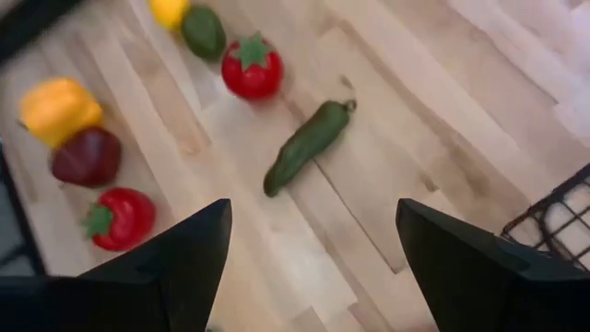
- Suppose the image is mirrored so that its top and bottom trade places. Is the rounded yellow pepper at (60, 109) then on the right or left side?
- Left.
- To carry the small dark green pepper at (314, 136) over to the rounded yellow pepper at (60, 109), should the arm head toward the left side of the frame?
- Yes.
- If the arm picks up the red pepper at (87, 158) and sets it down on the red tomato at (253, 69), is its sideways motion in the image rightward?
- Yes.
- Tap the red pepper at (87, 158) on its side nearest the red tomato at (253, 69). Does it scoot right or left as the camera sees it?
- Left.
